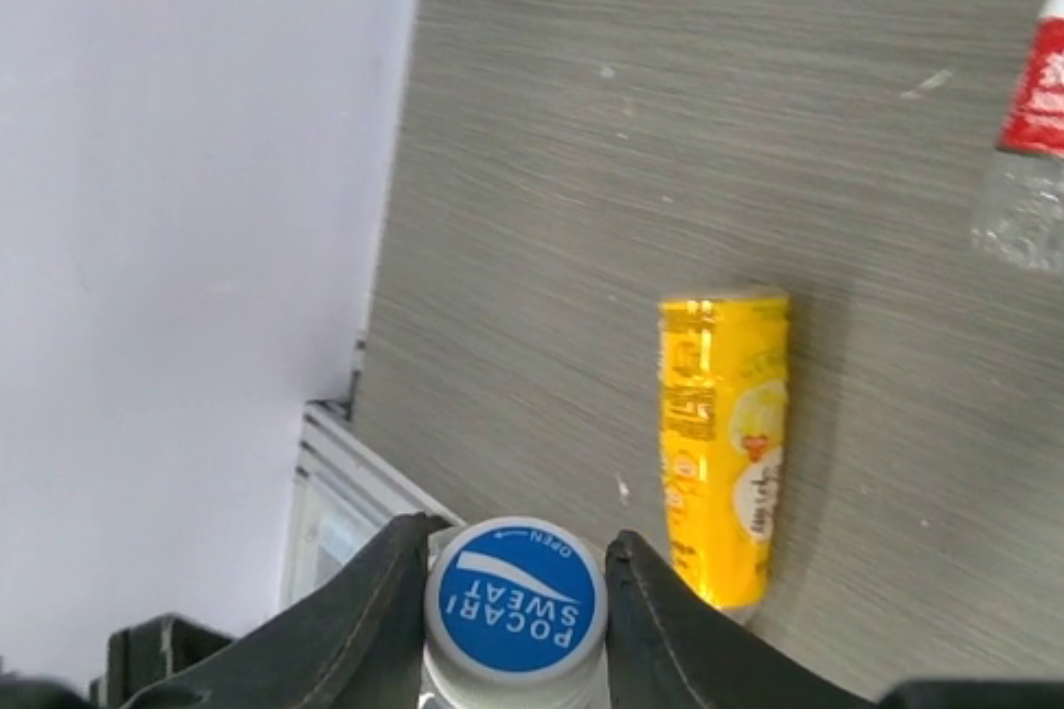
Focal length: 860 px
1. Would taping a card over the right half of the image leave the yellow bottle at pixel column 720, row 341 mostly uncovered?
no
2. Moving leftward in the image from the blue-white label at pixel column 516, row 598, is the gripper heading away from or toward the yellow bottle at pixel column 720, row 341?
away from
